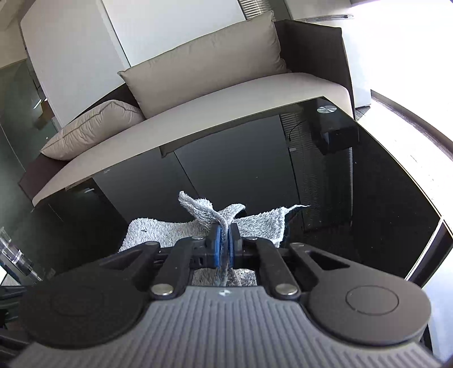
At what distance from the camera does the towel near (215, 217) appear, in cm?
15.8 cm.
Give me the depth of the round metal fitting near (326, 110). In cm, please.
34.0 cm.
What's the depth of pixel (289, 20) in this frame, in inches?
34.1 in.
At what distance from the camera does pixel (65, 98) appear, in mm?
1445 mm.
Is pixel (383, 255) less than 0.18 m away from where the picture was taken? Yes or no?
Yes.
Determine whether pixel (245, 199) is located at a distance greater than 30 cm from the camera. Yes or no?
No.
